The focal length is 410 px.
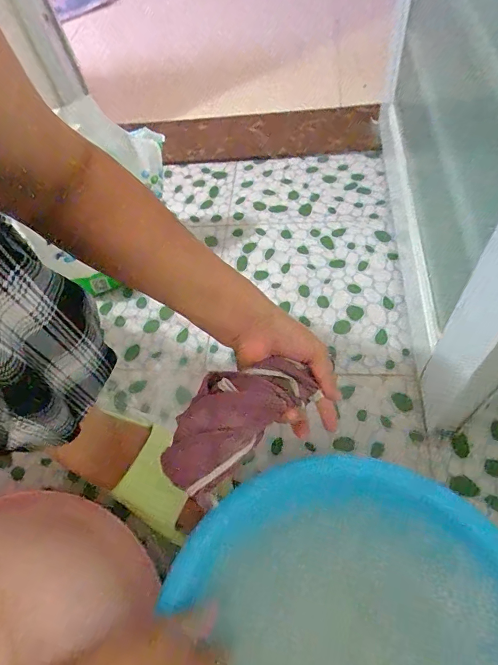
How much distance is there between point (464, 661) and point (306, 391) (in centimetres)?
27.1

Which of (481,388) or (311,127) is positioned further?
(311,127)

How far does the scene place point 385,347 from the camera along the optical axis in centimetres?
58.7

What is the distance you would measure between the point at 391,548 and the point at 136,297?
522 mm

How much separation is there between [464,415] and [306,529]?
0.753 feet

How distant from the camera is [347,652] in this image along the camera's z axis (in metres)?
0.371

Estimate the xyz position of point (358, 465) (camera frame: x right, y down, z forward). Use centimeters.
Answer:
(11.0, 13.4, 40.9)

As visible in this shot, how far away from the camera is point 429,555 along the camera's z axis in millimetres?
388

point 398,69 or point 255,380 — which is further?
point 398,69

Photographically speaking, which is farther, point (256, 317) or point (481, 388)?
point (481, 388)

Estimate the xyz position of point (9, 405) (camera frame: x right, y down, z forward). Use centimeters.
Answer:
(-14.4, 4.4, 24.6)

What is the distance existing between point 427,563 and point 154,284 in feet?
1.204

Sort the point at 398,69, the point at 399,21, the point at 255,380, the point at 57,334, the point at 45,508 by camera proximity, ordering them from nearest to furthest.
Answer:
the point at 57,334, the point at 255,380, the point at 45,508, the point at 399,21, the point at 398,69

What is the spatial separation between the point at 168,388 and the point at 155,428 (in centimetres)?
8.4

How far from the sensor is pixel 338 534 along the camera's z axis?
1.337 feet

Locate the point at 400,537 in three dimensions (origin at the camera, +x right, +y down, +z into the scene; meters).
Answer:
(0.147, 0.199, 0.396)

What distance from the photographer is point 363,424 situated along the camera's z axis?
0.534 meters

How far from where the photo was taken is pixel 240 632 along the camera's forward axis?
1.238 ft

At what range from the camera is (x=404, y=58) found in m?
0.750

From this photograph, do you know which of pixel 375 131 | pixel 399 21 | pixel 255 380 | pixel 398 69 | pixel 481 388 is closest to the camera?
pixel 255 380

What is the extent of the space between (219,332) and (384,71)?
76.4 centimetres

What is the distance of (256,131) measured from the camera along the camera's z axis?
93.3cm

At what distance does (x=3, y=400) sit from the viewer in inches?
9.47
